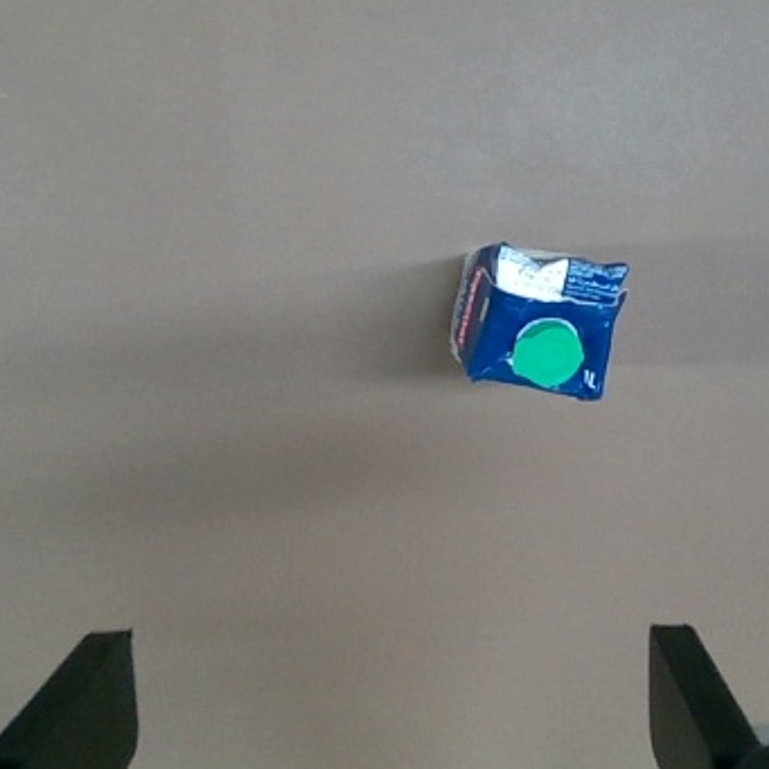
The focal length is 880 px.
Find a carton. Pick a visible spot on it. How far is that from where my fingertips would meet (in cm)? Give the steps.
Where the fingertips would meet: pixel (392, 641), depth ≈ 16.4 cm
Carton: pixel (540, 328), depth ≈ 41.6 cm
Ahead = object depth - fingertip depth = 41.6 - 16.4 = 25.2 cm
Right of the fingertips ≈ 5.4 cm
Down from the fingertips ≈ -5.8 cm
Distance = sqrt(ahead^2 + right^2 + down^2) = sqrt(25.2^2 + 5.4^2 + (-5.8)^2) = 26.4 cm
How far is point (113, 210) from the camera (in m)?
0.609
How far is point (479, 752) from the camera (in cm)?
67.1
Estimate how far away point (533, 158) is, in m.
0.606
